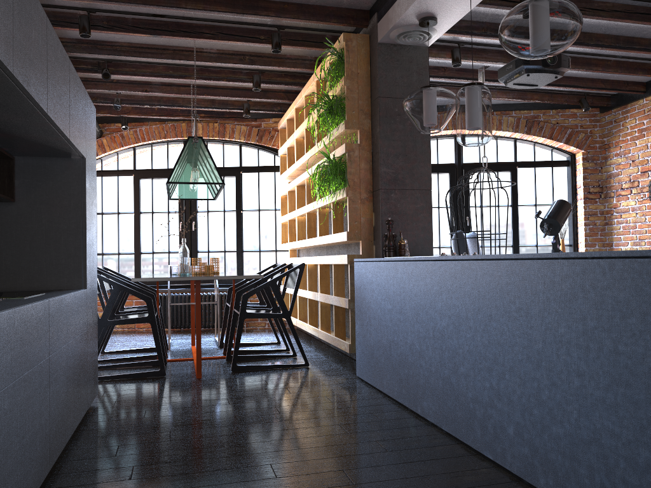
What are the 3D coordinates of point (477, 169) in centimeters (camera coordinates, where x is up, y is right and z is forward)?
(78, 152, 563)

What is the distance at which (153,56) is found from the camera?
4865 millimetres

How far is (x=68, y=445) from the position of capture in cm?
260

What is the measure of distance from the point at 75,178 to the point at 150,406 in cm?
136

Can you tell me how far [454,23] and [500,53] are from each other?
61.1 inches

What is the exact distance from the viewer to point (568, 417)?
1821mm

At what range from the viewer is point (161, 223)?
4274 cm

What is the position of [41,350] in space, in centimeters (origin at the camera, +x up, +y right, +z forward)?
(-37, -103, 205)

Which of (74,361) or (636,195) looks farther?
(636,195)

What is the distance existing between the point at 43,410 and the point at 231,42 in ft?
11.0

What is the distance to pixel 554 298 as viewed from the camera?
1.88 meters

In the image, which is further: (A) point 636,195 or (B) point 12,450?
(A) point 636,195

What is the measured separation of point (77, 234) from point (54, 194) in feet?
0.80

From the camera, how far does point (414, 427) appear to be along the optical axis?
2.77 m

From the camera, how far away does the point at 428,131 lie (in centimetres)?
381

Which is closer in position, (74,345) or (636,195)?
(74,345)

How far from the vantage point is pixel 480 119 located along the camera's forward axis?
10.0ft

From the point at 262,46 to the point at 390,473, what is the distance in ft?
12.8

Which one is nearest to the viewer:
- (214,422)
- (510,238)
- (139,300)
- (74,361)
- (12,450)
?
(12,450)

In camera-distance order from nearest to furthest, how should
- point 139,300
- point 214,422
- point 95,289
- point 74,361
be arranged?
point 74,361
point 214,422
point 95,289
point 139,300

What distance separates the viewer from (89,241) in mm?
3188

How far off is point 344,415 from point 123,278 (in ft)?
8.79

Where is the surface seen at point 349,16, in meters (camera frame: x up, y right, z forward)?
(1.74, 0.18, 4.24)
